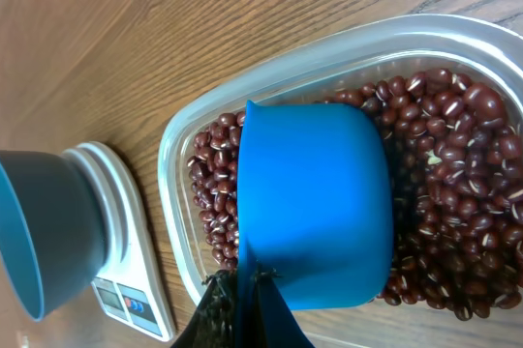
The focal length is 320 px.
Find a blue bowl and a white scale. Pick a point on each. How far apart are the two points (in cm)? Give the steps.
Blue bowl: pixel (43, 208), depth ≈ 25.0 cm
White scale: pixel (126, 284), depth ≈ 34.3 cm
Offset in the image plane ≈ 9.9 cm
Depth offset = 34.3 − 25.0 = 9.3 cm
Distance = √(offset in the image plane² + depth offset²) = √(9.9² + 9.3²) = 13.6 cm
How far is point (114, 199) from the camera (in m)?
0.299
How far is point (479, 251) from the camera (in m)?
0.106
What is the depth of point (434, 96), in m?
0.106
